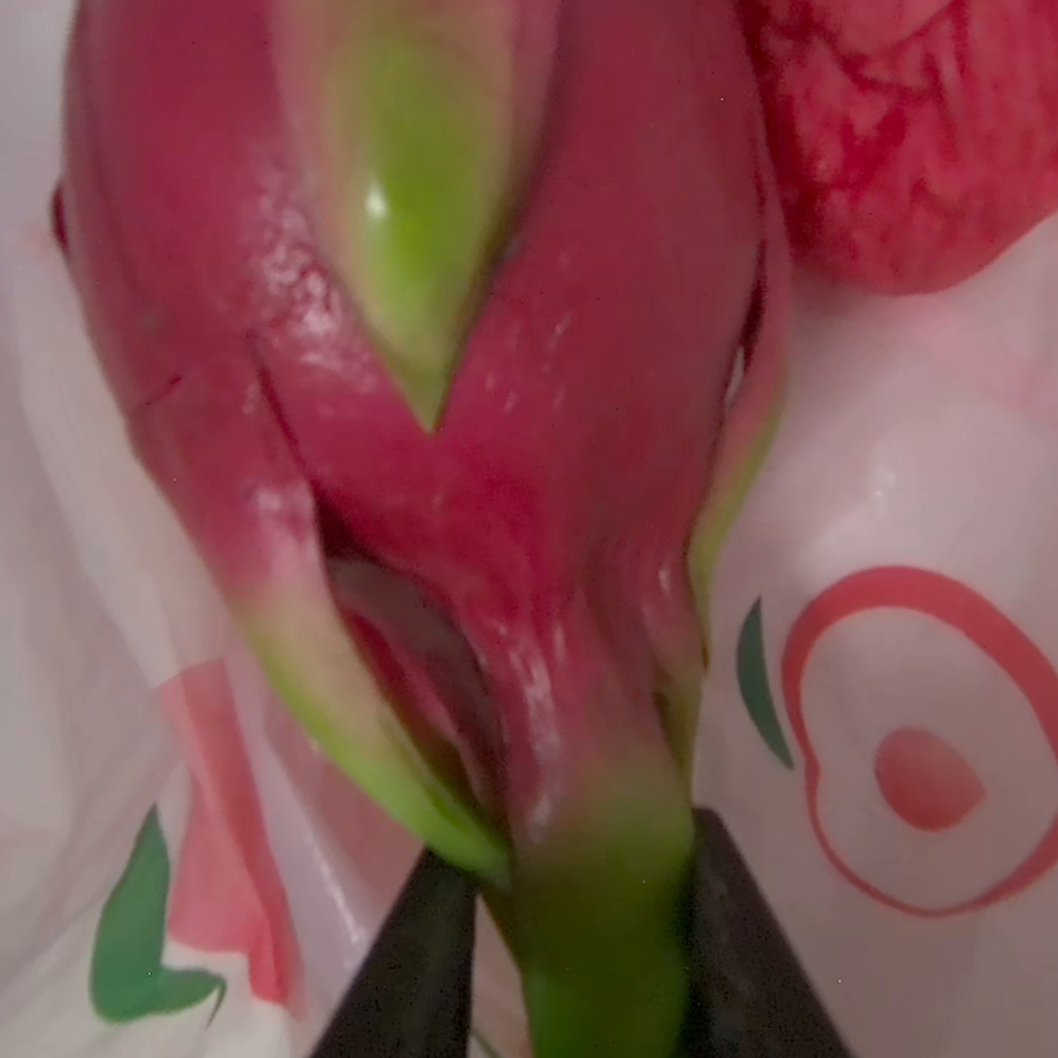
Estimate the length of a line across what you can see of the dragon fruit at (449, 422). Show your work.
True span ~ 6.1 cm
Edges: (134, 445), (779, 400)
Apparent span = sqrt((779 - 134)**2 + (445 - 400)**2) = 647 px
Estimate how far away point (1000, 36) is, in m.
0.076
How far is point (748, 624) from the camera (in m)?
0.128
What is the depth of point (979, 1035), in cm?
11.2
